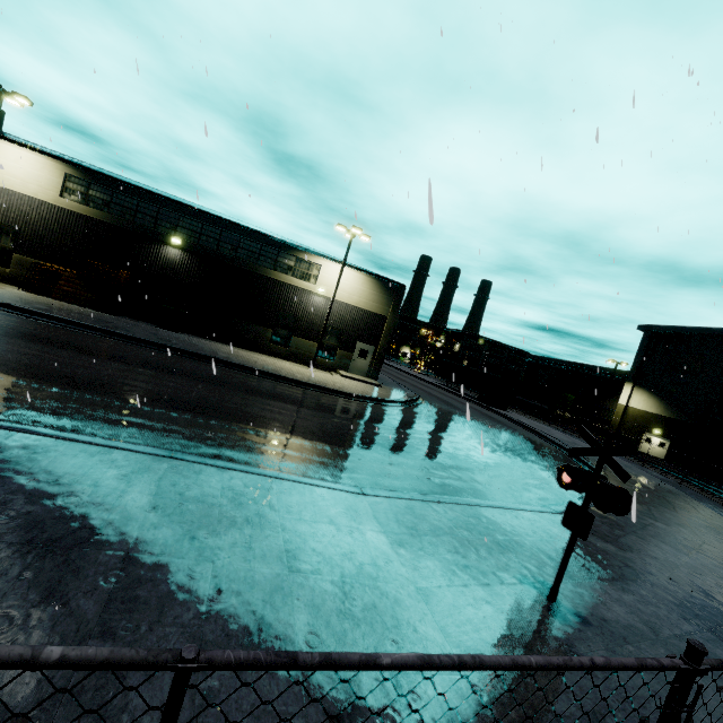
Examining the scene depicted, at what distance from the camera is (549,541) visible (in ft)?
26.2

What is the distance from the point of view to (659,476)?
2706 cm

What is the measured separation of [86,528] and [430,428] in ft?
51.8

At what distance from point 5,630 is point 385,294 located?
86.3ft

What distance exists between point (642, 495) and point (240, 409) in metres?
18.2

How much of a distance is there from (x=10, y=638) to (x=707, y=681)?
8.00 metres

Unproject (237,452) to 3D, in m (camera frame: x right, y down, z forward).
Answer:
(-2.76, 2.03, 8.06)

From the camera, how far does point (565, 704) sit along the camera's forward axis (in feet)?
12.5

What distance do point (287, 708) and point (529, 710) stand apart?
2465mm

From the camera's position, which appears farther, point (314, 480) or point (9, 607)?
point (314, 480)

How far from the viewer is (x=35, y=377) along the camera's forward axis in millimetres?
8688

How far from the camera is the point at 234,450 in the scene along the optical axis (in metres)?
8.12

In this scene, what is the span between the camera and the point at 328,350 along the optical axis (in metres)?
27.3

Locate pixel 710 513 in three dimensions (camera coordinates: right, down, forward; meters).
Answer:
(16.75, 7.30, 17.38)

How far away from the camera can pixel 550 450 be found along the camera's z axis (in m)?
23.7

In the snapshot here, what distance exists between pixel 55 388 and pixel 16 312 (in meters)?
9.67

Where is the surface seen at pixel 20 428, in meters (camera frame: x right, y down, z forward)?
(-5.35, 1.06, 5.68)

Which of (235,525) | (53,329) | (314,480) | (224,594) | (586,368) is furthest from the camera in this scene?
(586,368)

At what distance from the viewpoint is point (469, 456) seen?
14844 millimetres

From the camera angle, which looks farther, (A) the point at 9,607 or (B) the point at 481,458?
(B) the point at 481,458

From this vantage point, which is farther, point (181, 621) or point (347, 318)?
point (347, 318)

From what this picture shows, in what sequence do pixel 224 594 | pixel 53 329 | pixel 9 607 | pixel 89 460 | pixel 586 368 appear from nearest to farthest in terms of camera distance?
1. pixel 9 607
2. pixel 224 594
3. pixel 89 460
4. pixel 53 329
5. pixel 586 368

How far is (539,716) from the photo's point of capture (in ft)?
11.7
